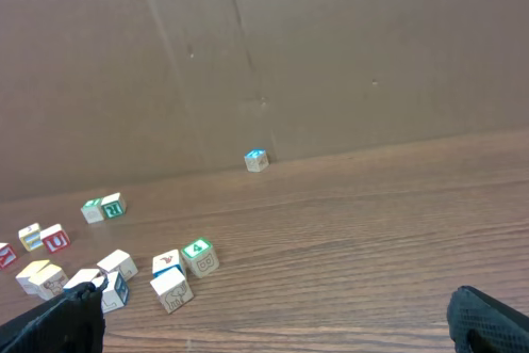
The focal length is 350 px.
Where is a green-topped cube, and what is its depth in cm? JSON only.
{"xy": [199, 255], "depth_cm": 38.5}
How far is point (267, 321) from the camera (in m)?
0.31
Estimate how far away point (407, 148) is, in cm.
57.2
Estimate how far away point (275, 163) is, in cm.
64.5
